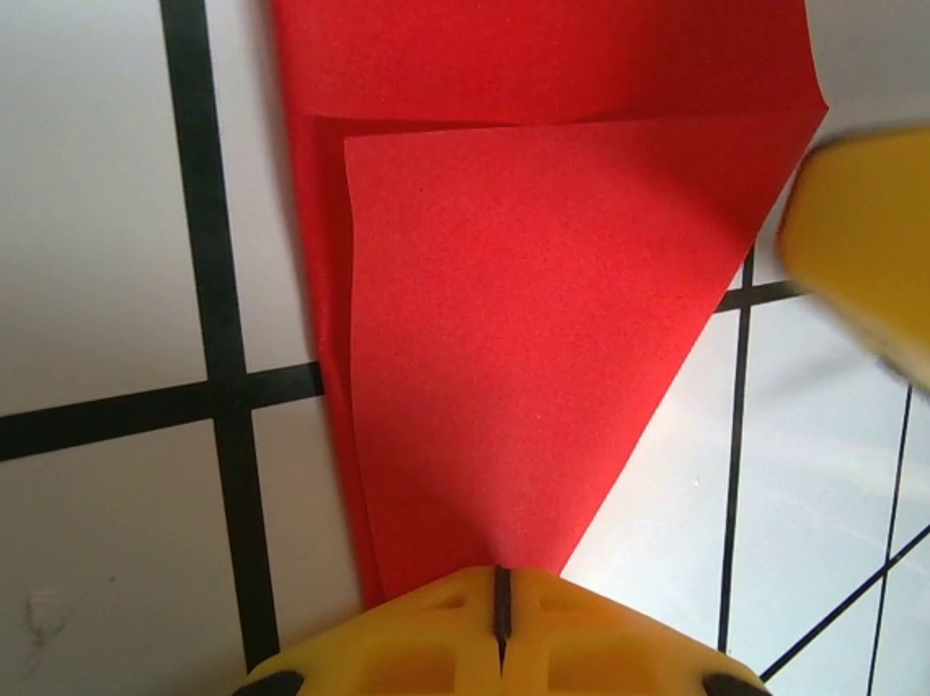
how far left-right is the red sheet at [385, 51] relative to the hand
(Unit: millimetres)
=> 13 mm left, more or less.
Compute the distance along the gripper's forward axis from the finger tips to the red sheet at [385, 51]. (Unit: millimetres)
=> About 10 mm along the axis.
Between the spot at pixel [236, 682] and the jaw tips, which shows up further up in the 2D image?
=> In the 2D image, the jaw tips appear further up.
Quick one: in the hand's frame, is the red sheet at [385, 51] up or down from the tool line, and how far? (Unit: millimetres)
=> Shift 72 mm up.
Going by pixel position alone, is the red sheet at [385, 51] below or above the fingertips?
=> In the 2D image, the red sheet at [385, 51] is above the fingertips.
